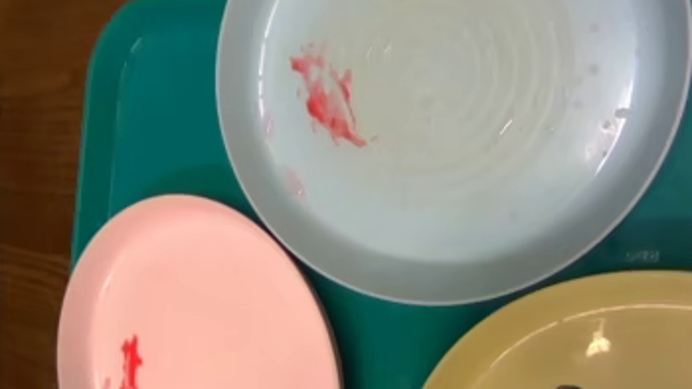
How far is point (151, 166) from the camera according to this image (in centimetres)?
35.3

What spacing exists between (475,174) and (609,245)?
5.3 centimetres

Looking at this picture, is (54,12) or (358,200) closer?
(358,200)

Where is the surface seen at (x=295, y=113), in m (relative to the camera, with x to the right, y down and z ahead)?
(-0.025, -0.038, 0.300)

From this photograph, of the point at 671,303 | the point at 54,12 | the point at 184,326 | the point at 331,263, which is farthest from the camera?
the point at 54,12

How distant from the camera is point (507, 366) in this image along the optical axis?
25.8 centimetres

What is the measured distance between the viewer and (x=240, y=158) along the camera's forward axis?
0.298m

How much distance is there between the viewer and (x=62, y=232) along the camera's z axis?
0.392 meters

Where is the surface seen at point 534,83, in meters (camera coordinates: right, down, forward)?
(0.069, -0.042, 0.257)

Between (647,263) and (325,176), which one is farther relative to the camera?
(325,176)

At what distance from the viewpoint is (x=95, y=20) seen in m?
0.386

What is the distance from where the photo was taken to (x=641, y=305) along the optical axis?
0.238 meters

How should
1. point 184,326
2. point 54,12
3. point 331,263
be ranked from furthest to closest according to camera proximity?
point 54,12 > point 184,326 > point 331,263

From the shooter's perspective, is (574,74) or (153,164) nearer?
(574,74)

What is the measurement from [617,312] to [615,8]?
0.106 metres

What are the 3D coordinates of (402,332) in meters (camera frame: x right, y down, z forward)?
(0.023, 0.059, 0.284)

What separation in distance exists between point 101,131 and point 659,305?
290 mm

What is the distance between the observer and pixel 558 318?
248 mm

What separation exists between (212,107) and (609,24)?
0.615 ft

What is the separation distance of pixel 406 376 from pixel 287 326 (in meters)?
0.059

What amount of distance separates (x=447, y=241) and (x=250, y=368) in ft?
0.390

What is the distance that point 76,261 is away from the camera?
36.4 centimetres

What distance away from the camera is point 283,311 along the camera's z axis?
0.304 m
